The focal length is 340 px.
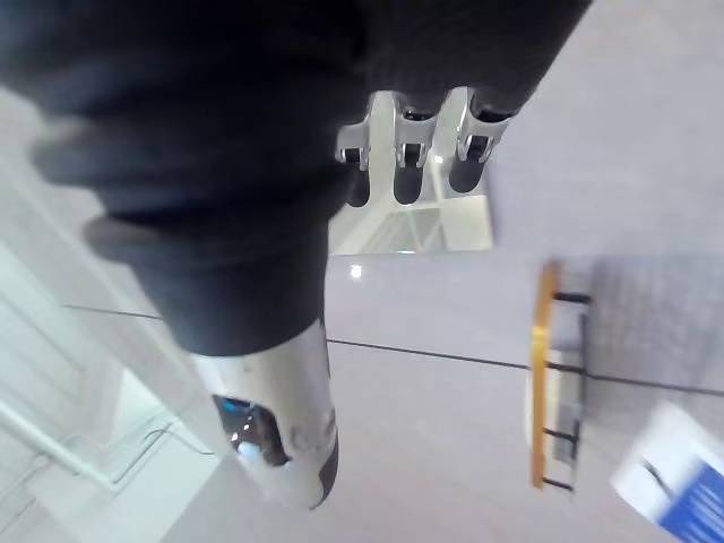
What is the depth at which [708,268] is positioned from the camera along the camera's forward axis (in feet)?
1.005

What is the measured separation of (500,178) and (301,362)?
348mm

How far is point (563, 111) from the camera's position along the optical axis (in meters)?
0.295

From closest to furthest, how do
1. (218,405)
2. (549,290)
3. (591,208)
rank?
1. (218,405)
2. (591,208)
3. (549,290)

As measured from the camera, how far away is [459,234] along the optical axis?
41.2 cm

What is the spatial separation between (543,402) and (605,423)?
201 mm

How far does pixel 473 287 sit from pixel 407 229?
0.115m

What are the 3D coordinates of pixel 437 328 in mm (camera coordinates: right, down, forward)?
(126, 68, 519)

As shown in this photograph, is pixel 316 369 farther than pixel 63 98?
Yes

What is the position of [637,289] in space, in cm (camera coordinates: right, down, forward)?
(28.9, 0.5, 34.8)

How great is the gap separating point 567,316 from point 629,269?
80 mm

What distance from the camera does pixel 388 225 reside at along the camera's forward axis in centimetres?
45.3

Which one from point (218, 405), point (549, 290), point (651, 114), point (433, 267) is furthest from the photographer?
point (433, 267)

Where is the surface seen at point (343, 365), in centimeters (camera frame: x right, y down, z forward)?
(-2.0, 15.4, 64.0)

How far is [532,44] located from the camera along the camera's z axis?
65 mm

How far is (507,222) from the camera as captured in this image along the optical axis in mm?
375

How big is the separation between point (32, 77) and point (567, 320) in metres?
0.463

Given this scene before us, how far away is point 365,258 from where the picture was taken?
51.0 centimetres

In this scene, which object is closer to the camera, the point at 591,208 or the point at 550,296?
the point at 591,208

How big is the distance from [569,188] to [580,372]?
0.665 ft

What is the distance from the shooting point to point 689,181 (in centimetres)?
27.9

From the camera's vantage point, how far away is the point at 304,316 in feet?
0.224

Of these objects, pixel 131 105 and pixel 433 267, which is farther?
pixel 433 267
